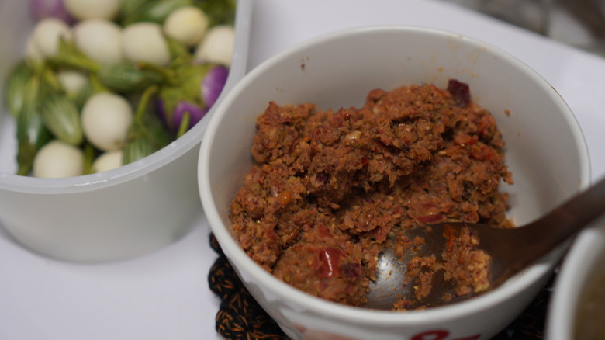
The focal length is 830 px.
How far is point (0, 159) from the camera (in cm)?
36.2
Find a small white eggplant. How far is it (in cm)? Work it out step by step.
Pixel: (106, 120)
Edge pixels: (106, 150), (107, 92)
Size in the image = sqrt((107 - 106)^2 + (150 - 92)^2) = 58 px
True size ≈ 2.5 cm
Distance from the camera = focal length * true size / size in the image = 830 * 2.5 / 58 = 35.8 cm
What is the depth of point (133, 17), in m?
0.38
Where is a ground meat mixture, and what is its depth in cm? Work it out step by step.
Pixel: (365, 182)
Edge pixels: (235, 231), (498, 131)
Size in the image = sqrt((498 - 235)^2 + (231 - 131)^2) = 281 px
True size ≈ 9.5 cm
Distance from the camera = focal length * true size / size in the image = 830 * 9.5 / 281 = 28.1 cm
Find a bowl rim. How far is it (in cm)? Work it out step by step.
Pixel: (353, 310)
Edge pixels: (204, 208), (589, 183)
Size in the image = sqrt((589 - 204)^2 + (208 - 183)^2) = 386 px
True size ≈ 11.1 cm
Distance from the camera = focal length * true size / size in the image = 830 * 11.1 / 386 = 23.9 cm
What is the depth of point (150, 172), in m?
0.30
